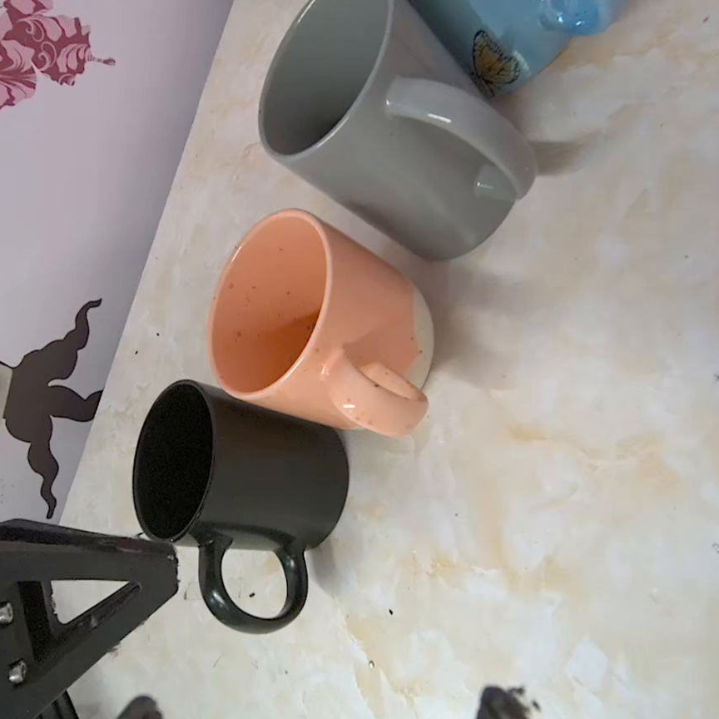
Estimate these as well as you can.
Q1. Would moving the glossy black ceramic mug at (240, 473) left or right bring it to the horizontal centre of the image?
Options: right | left
A1. right

Q2. Picture-wise, does getting the glossy black ceramic mug at (240, 473) to the orange mug at (345, 314) require moving it down or up?
Options: up | down
A2. up

